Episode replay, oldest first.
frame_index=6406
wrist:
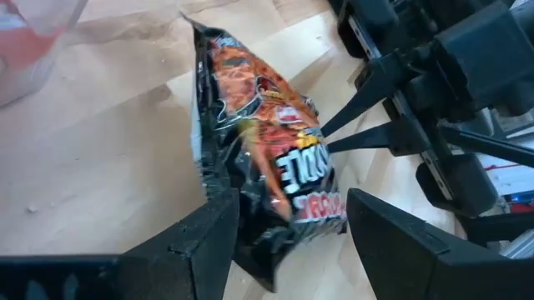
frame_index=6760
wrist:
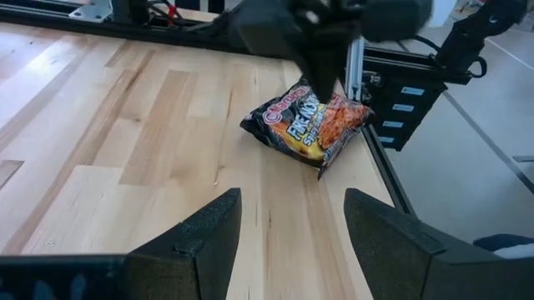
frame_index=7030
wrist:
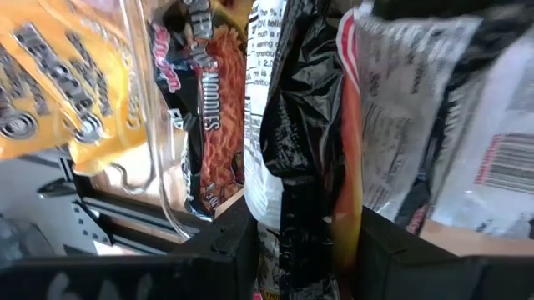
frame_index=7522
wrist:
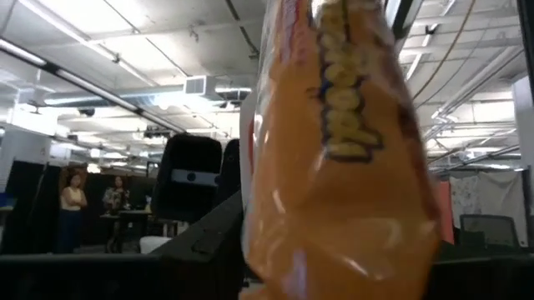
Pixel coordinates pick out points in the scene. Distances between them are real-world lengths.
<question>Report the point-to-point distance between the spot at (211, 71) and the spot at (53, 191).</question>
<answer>3234 mm</answer>
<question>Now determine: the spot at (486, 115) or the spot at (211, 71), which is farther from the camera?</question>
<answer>the spot at (486, 115)</answer>
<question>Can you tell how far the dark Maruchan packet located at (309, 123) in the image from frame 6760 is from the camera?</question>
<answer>307 mm</answer>
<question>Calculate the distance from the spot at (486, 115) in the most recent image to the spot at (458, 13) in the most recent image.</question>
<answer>2252 mm</answer>
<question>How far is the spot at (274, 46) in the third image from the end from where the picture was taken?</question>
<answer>205 mm</answer>
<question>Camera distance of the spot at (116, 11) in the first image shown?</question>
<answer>150 mm</answer>
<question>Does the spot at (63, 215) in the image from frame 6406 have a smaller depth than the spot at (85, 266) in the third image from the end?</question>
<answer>no</answer>
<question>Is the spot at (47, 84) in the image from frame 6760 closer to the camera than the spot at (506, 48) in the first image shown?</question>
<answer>no</answer>
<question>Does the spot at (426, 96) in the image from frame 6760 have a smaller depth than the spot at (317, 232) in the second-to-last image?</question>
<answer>no</answer>
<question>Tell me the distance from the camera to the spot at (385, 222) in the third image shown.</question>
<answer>74 mm</answer>
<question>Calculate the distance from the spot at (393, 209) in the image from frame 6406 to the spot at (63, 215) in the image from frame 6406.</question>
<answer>122 mm</answer>
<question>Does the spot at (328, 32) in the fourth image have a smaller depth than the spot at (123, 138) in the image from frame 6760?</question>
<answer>yes</answer>
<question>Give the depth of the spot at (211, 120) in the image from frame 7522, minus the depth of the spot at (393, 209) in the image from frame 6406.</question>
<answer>4548 mm</answer>
